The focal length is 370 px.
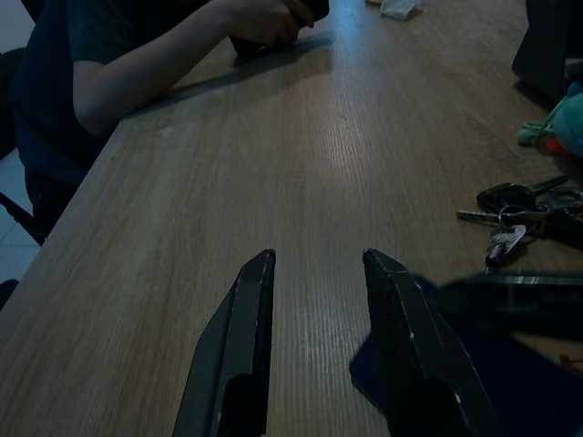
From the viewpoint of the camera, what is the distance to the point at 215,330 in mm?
74

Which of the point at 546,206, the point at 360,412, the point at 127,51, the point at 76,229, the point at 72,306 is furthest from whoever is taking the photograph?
the point at 127,51

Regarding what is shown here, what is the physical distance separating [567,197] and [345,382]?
0.722 feet

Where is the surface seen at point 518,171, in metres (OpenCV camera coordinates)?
(0.202, -0.042, 0.316)

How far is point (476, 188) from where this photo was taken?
311 mm

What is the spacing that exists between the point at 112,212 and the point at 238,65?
0.34 metres

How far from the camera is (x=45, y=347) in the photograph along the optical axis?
0.927 feet

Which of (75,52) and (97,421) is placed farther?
(75,52)

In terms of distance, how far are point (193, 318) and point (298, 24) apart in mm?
509

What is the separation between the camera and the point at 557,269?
241 millimetres

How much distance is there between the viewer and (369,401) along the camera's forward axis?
0.690 feet

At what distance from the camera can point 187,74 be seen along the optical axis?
611mm

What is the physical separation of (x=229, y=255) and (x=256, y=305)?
0.24m

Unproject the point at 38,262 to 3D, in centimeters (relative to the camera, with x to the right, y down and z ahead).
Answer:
(-25.3, 4.3, 35.6)

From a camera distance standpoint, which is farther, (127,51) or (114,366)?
(127,51)

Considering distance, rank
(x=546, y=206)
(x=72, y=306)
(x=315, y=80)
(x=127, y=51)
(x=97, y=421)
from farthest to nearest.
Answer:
1. (x=127, y=51)
2. (x=315, y=80)
3. (x=72, y=306)
4. (x=546, y=206)
5. (x=97, y=421)

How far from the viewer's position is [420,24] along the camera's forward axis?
578 mm

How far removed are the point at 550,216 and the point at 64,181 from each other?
2.912 ft

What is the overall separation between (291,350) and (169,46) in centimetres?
47.3

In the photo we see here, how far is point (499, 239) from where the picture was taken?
10.43 inches

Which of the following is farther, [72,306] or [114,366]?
[72,306]

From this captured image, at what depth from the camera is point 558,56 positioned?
337 millimetres

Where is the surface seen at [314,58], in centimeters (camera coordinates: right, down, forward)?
(3.7, -25.1, 55.9)
